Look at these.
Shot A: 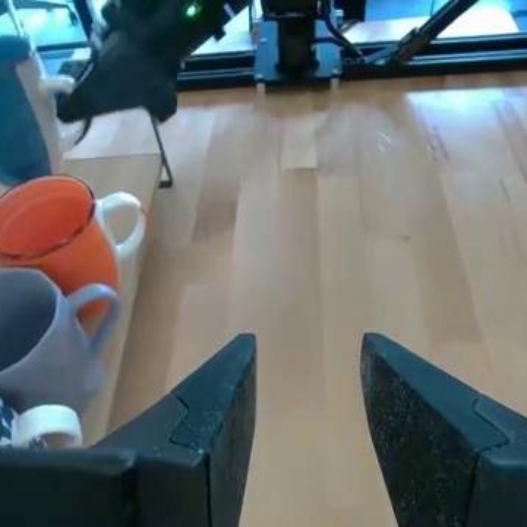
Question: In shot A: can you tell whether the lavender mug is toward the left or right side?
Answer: left

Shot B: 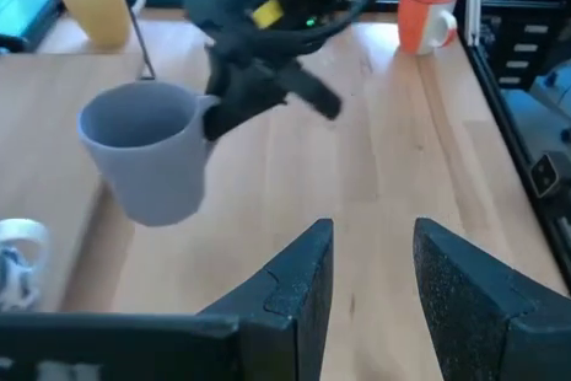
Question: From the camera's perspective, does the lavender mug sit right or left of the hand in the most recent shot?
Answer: left

